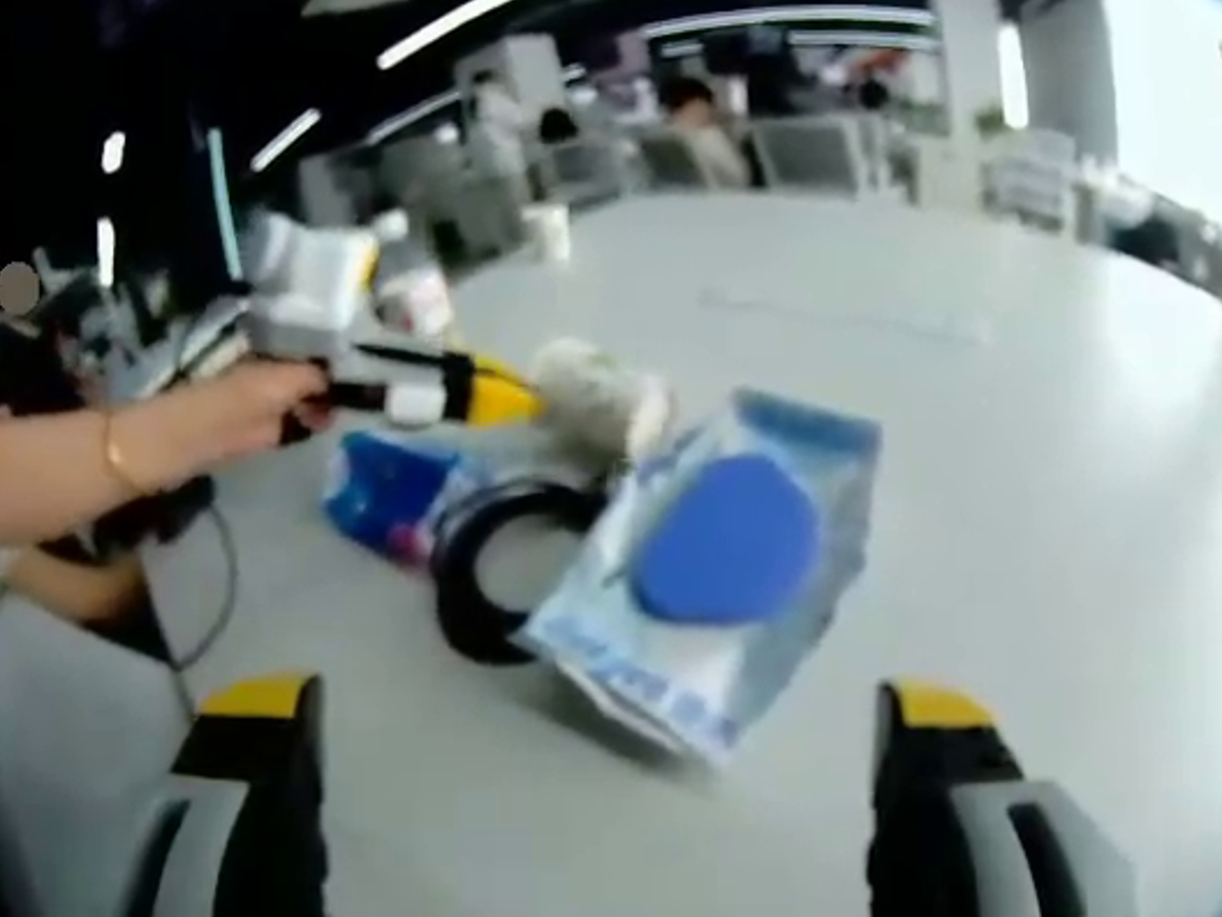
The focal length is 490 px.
If x-coordinates increased from the right edge toward the left edge, would the cup have a higher x-coordinate than the blue packet at column 385, row 496?
Options: no | yes
no
Hit the blue packet at column 385, row 496 sideways toward the farthest side edge of the frame. Which way is that, left or right?
Options: right | left
right
